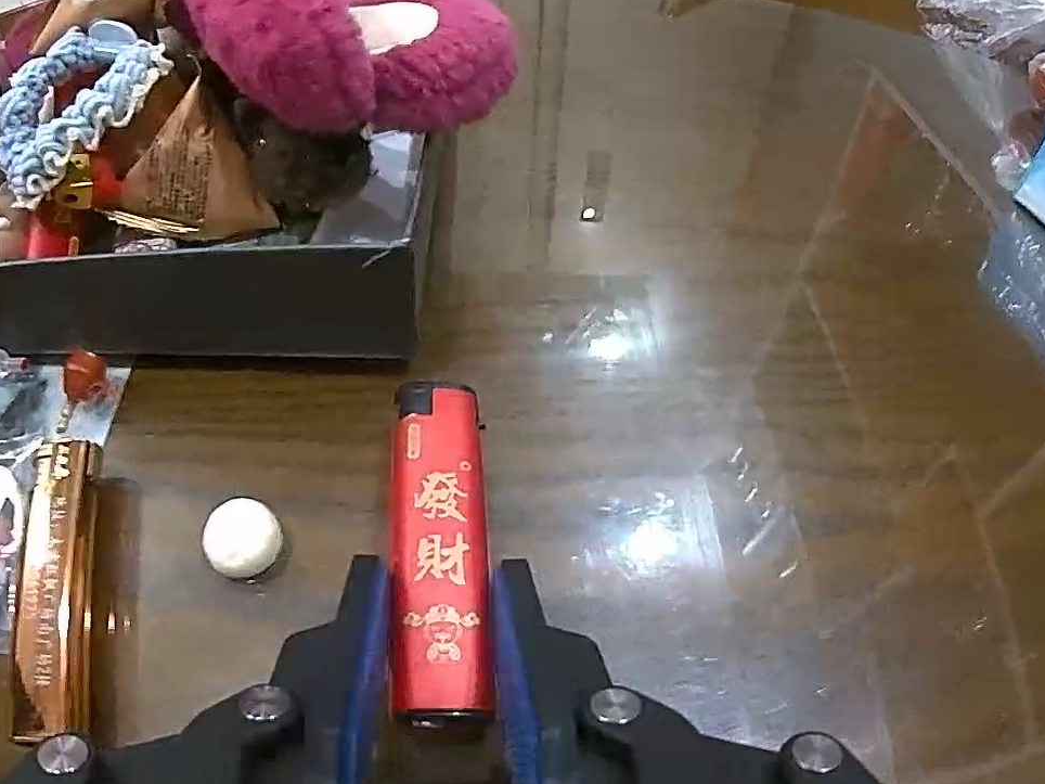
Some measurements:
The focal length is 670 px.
Q: Numbering them 1 and 2 from the left in this photo, which gets number 1, the gold lighter at <54, 606> or the small white ball at <241, 538>?
A: the gold lighter
Q: To carry something from the slim red lighter at <439, 655> over to the small white ball at <241, 538>, which direction in the camera image does the arm travel, left or right?
A: left
Q: Suppose the gold lighter at <54, 606> moved straight down the image without any sideways drift. Would it end up in the left half of the frame?
A: yes
